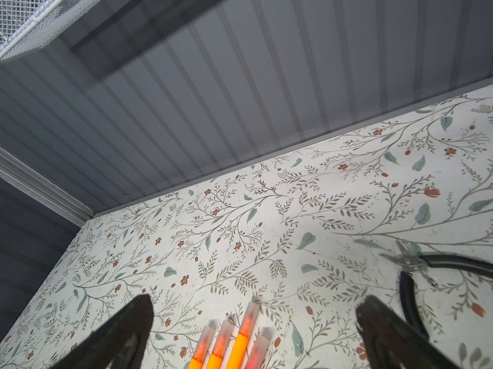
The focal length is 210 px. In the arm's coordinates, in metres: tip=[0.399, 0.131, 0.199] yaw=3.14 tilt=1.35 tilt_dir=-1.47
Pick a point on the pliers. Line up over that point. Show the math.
Pliers: at (450, 262)
Spot straight below the gripper: below the image
Gap right in the image ≈ 0.142 m
Gap up in the image ≈ 0.075 m
Image right, in the arm's axes = (cos(yaw), sin(yaw)) = (cos(3.14), sin(3.14)) = (-1.000, 0.002)
Image up, in the arm's axes = (-sin(yaw), cos(yaw)) = (-0.002, -1.000)
Move = gap right × image right + gap up × image up = 0.142 × (-1.000, 0.002) + 0.075 × (-0.002, -1.000) = (-0.142, -0.075) m
Target = tip + move = (0.399, 0.131) + (-0.142, -0.075) = (0.257, 0.056) m
Length of the move = √((-0.142)² + (-0.075)²) = 0.161 m
Lined up before moving (within 0.02 m)? 0.161 ≥ 0.02, so no
